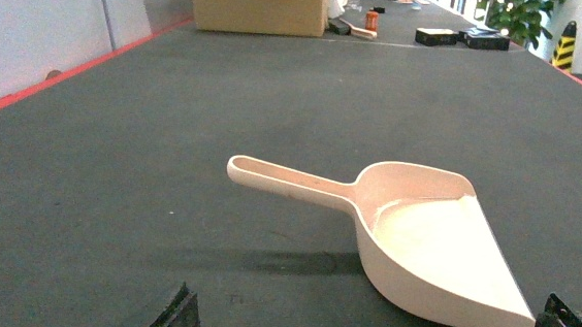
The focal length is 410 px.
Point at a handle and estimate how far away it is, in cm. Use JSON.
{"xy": [249, 171], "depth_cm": 40.4}
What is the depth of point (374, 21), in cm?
163.5
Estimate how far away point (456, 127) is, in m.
0.762
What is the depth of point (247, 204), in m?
0.494
